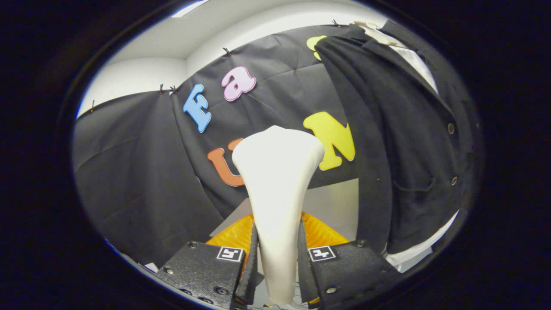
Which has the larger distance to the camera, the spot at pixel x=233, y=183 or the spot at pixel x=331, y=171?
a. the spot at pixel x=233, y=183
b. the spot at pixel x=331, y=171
a. the spot at pixel x=233, y=183
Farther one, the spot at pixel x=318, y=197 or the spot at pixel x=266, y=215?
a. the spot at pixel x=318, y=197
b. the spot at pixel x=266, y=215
a. the spot at pixel x=318, y=197
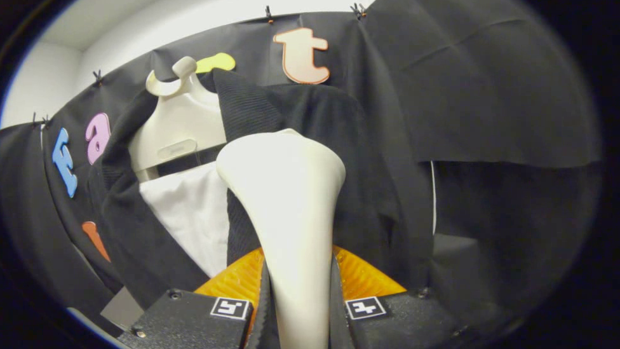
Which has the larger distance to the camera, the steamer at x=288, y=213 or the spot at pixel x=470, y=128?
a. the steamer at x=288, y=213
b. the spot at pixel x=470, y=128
b. the spot at pixel x=470, y=128
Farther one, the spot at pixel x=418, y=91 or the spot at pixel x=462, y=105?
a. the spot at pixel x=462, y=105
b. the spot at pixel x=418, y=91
b. the spot at pixel x=418, y=91
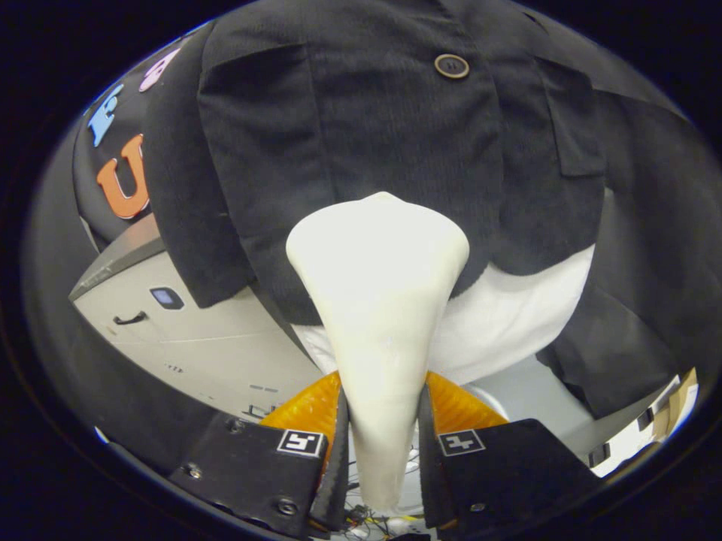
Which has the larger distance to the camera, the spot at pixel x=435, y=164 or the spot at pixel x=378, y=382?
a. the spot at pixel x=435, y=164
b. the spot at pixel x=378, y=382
a. the spot at pixel x=435, y=164
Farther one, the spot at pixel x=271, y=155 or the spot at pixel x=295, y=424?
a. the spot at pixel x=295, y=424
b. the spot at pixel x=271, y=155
b. the spot at pixel x=271, y=155
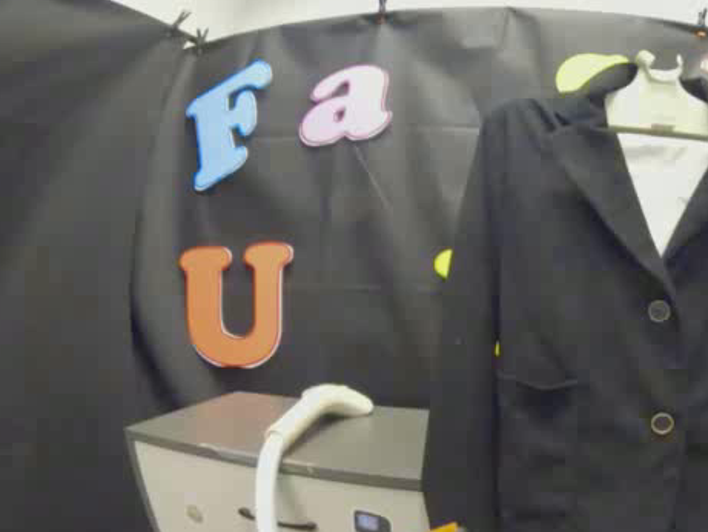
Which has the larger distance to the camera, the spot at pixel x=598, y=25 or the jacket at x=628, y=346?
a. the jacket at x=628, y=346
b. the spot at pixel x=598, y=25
b. the spot at pixel x=598, y=25
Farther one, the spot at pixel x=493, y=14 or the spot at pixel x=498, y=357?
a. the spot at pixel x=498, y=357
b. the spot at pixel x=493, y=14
b. the spot at pixel x=493, y=14
